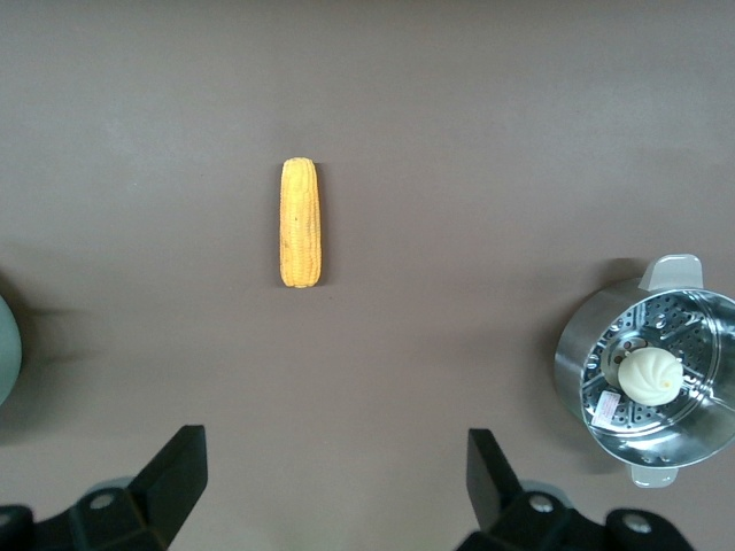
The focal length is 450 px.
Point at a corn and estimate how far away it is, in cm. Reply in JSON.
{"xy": [300, 220], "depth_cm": 52.2}
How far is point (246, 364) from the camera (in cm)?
60.6
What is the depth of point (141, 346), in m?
0.595
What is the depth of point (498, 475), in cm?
11.8
